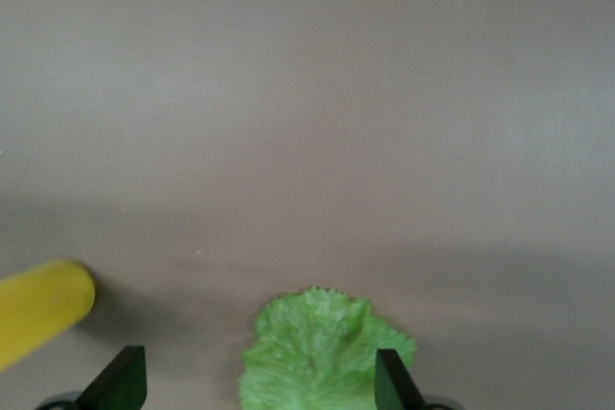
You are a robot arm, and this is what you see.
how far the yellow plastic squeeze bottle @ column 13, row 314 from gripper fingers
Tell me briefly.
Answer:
It's 14.7 centimetres.
